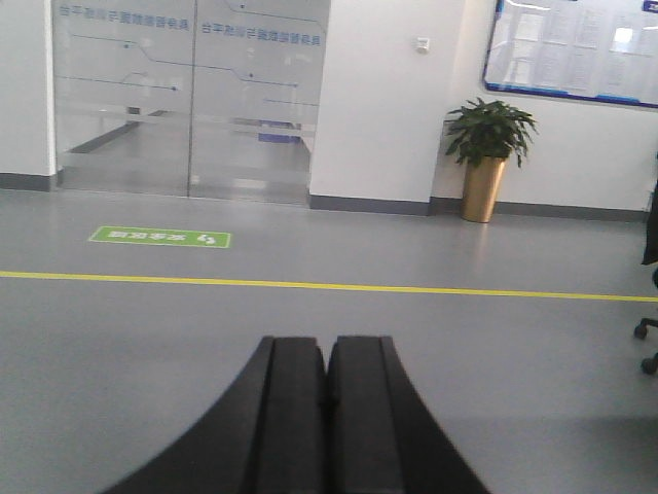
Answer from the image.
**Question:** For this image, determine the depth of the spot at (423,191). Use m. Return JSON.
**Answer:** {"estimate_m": 3.86}

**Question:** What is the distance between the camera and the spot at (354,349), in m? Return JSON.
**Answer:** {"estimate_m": 0.13}

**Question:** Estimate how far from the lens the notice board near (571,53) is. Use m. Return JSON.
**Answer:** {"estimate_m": 3.92}

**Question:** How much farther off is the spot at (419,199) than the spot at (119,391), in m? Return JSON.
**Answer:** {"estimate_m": 2.33}

